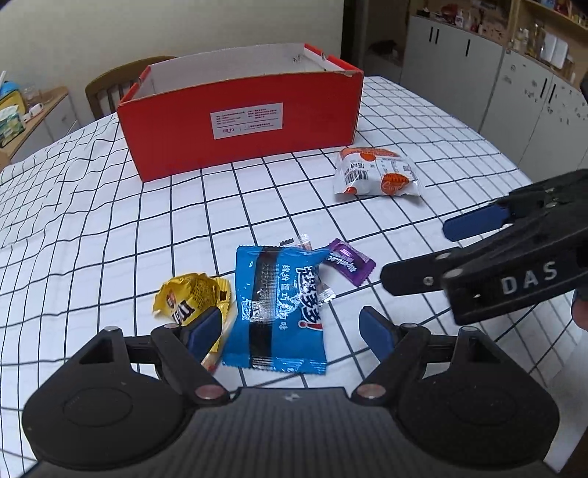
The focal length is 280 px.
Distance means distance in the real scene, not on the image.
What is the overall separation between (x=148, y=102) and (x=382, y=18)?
312.6 cm

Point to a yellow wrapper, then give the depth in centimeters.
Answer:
(191, 294), 16.1 centimeters

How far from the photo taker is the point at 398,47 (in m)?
2.05

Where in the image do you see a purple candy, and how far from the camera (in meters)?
(351, 261), 0.222 meters

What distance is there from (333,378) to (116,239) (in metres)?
0.24

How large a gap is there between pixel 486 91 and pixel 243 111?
2.10m

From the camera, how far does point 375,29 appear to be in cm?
219.6

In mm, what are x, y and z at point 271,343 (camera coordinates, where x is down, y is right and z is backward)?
(63, -12, -167)

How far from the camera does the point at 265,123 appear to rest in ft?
0.95

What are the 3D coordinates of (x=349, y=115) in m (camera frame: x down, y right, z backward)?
(-0.161, 0.074, -0.311)

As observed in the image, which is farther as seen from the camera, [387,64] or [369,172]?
[387,64]

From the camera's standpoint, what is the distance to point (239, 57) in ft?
1.26

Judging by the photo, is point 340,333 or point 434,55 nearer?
point 340,333

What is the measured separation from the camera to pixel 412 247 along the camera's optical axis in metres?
0.24

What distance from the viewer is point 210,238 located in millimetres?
244

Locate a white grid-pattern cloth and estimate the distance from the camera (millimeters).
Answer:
(92, 206), 278 millimeters

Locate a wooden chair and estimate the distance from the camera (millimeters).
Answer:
(110, 88), 827 millimeters

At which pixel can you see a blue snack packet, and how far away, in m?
(279, 309), 0.172 m

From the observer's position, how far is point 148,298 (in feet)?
0.67

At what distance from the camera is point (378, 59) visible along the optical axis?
7.540 feet

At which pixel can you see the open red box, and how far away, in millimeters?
(239, 125), 283 millimeters

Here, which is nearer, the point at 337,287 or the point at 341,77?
the point at 337,287

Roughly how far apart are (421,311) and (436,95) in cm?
244.3
